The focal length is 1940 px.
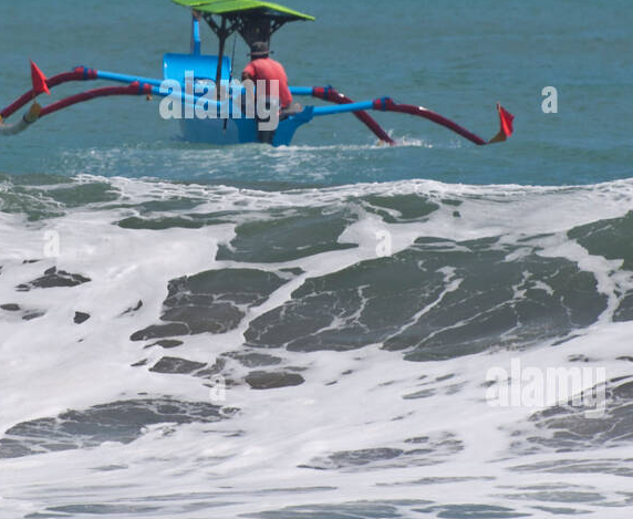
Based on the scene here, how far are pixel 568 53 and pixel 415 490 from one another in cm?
3923

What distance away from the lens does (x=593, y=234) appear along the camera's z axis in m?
22.7

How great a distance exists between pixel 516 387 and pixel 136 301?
4696mm

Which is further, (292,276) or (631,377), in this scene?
(292,276)

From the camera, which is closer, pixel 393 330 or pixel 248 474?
pixel 248 474

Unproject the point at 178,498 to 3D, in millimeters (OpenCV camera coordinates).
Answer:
(-1006, 1740, 14201)

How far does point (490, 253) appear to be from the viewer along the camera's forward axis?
73.0ft

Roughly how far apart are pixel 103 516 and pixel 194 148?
19.5 metres

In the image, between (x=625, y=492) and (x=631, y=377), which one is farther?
(x=631, y=377)

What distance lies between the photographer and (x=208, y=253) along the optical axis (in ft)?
72.6

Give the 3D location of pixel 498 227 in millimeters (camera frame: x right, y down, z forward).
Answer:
(2173, -387, 23324)

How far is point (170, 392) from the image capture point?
17783 mm

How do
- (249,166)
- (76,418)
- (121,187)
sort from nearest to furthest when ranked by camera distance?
1. (76,418)
2. (121,187)
3. (249,166)

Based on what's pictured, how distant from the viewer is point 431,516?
534 inches

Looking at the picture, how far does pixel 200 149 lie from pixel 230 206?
8108mm

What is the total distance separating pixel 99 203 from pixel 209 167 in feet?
19.3

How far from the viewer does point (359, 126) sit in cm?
3579

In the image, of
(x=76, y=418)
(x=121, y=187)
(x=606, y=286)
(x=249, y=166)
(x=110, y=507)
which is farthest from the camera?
(x=249, y=166)

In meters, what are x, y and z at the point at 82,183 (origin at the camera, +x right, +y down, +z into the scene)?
(-3.06, -0.99, 25.19)

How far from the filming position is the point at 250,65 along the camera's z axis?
3223 centimetres

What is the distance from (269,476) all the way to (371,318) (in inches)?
208

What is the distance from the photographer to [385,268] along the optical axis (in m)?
21.7

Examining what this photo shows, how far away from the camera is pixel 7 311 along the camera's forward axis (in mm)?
20111
